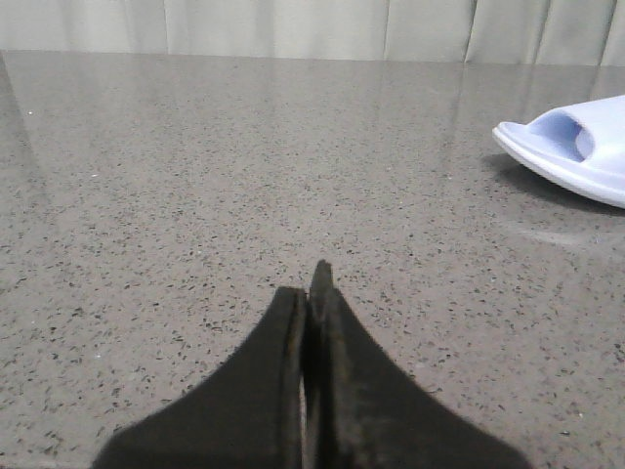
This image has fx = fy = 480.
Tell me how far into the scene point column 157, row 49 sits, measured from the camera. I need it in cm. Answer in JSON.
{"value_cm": 70.9}
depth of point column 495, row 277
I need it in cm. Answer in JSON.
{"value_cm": 24.7}
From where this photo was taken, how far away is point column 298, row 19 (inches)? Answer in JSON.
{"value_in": 27.0}
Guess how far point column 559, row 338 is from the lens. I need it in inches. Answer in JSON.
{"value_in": 8.2}
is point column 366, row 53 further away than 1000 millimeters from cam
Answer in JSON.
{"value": false}
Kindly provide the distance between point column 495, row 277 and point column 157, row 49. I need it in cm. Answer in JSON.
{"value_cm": 62.7}
